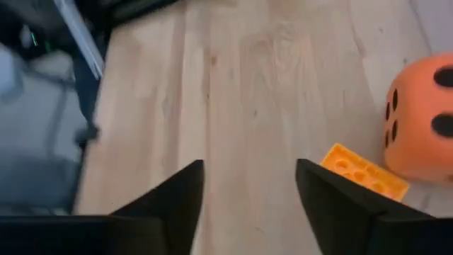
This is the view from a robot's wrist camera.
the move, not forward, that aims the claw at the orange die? 0.114 meters to the right, 0.013 meters up.
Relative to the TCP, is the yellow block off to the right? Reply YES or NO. YES.
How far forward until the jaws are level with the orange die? 0.041 meters.
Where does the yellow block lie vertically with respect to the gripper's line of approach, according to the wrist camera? 0.049 meters down.
